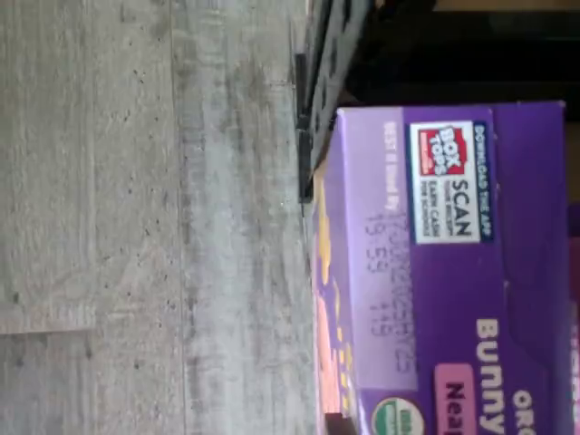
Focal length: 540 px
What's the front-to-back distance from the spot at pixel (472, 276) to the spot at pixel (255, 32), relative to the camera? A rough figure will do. 0.28 m
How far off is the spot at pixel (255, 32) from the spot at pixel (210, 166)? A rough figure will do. 0.10 m
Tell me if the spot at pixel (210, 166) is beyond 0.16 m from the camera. yes
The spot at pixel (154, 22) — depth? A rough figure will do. 0.40 m
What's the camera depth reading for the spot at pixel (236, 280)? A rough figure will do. 0.38 m
